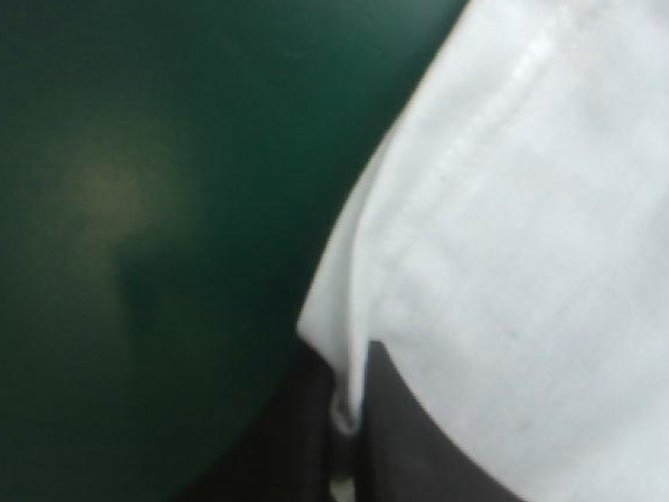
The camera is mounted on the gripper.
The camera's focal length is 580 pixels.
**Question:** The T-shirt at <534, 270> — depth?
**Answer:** 12.2 cm

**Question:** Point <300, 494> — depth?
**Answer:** 6.8 cm

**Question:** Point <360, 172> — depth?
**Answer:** 10.8 cm

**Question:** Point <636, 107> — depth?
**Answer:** 12.1 cm

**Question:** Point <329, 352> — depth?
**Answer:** 11.1 cm

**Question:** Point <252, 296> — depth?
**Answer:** 11.6 cm

